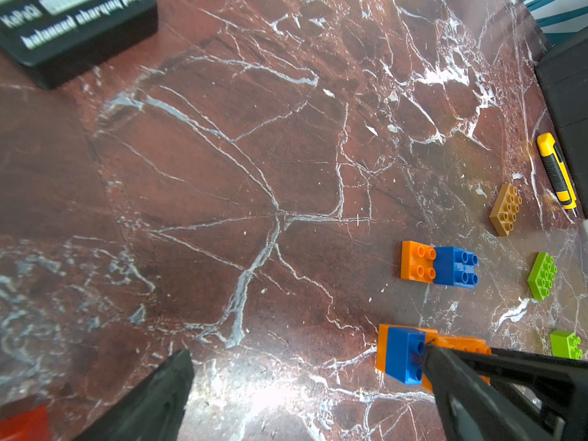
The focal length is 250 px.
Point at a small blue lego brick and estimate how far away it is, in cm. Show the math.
Position in the image: (456, 262)
Edges: (433, 265), (474, 268)
Size in the image = sqrt((474 - 433)^2 + (268 - 265)^2) = 41 px
Real size ≈ 3.6 cm
Depth = focal length * real size / size in the image = 250 * 3.6 / 41 = 22.0 cm
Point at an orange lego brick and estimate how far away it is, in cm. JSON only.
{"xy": [417, 253], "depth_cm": 21.2}
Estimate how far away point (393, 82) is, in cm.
24.2
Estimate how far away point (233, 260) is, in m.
0.149
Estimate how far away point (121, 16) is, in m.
0.117
